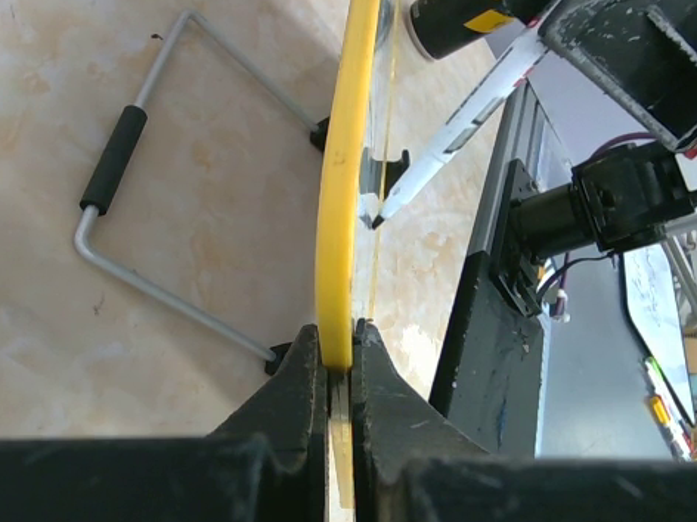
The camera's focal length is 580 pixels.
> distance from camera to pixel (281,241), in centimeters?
30.1
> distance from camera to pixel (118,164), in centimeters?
22.7
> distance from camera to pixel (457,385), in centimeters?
39.9
